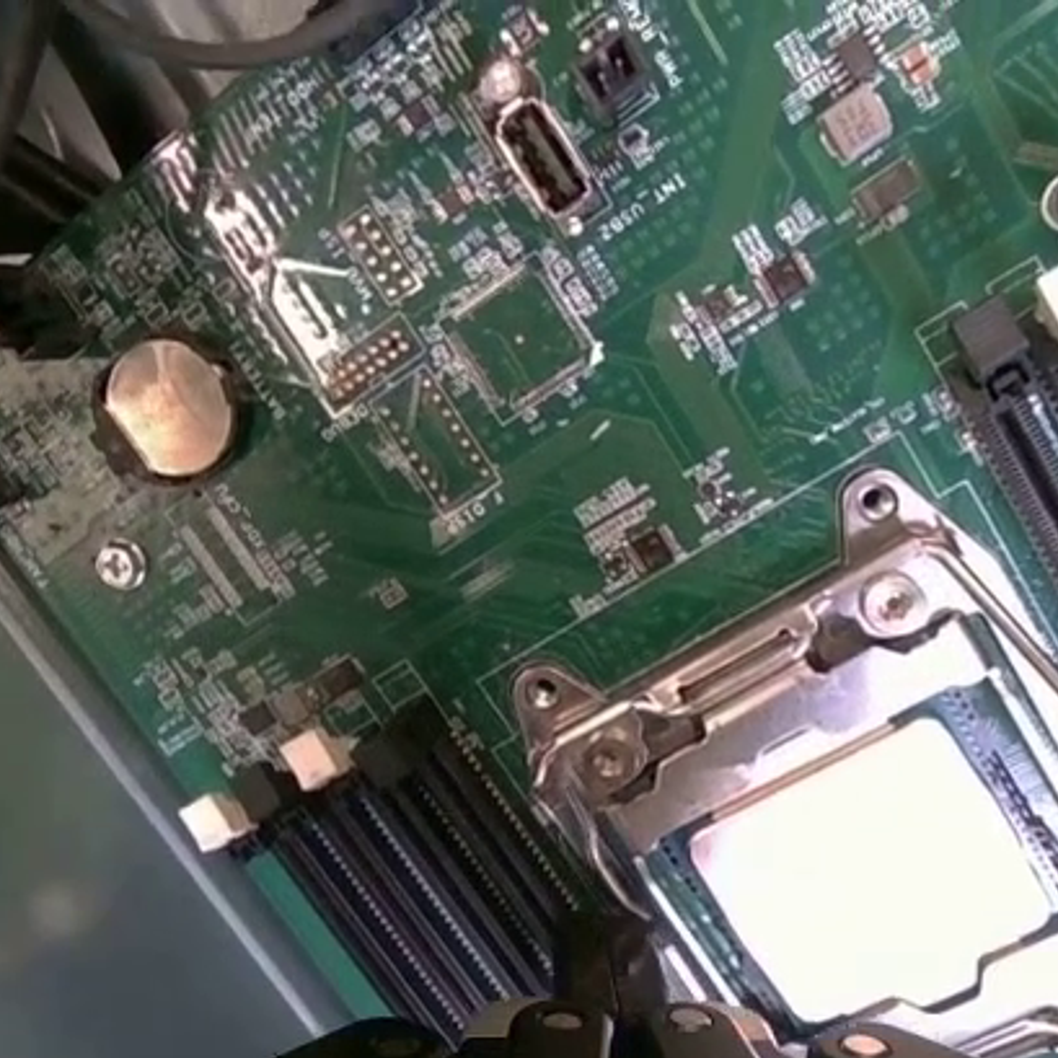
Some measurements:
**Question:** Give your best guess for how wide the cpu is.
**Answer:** Best guess: 0.042 m.

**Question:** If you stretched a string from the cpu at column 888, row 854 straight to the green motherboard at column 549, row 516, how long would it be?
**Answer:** That's roughly 0.070 m.

